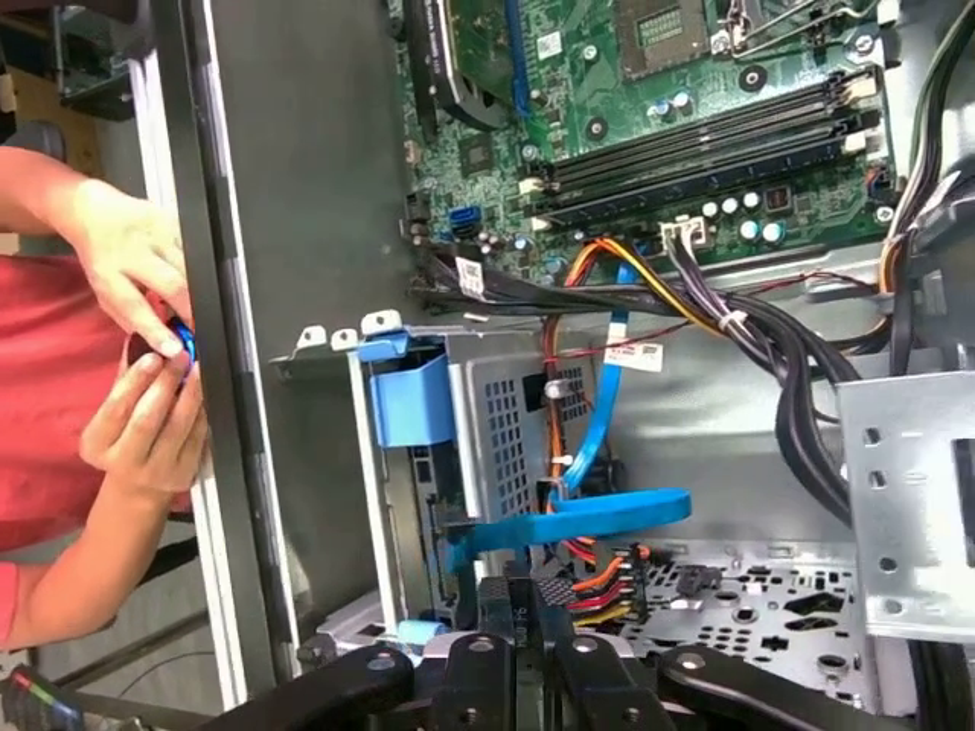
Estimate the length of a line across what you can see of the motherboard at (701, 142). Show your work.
Actual size ~ 24.6 cm
Edge pixels: (405, 142), (885, 142)
Apparent size = 885 - 405 = 480 px
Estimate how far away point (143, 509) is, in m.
0.545
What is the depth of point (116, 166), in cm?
193.2
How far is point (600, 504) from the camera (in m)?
0.189
